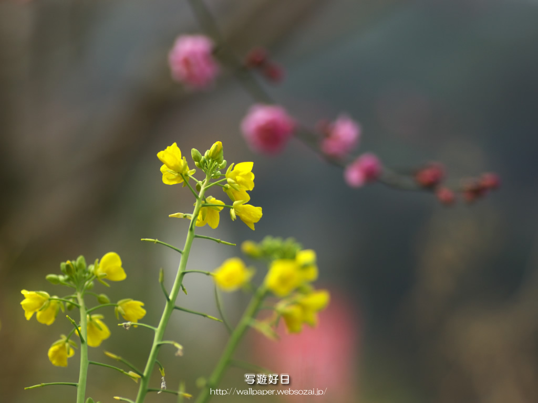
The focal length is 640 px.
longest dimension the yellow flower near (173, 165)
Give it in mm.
Roughly 16 mm

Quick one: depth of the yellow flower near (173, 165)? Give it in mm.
Roughly 276 mm

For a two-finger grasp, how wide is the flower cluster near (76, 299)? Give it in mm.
Roughly 42 mm

